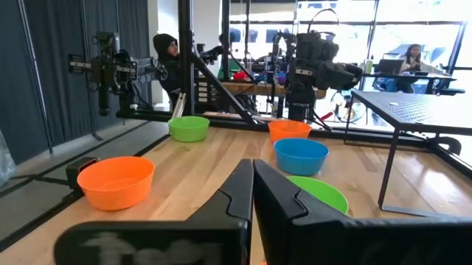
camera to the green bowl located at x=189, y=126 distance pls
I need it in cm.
72.3 cm

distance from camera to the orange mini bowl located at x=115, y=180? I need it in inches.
17.2 in

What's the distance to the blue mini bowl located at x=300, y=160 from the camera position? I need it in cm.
48.7 cm

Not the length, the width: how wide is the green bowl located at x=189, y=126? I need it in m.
0.105 m

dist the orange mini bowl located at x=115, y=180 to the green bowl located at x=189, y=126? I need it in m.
0.315 m

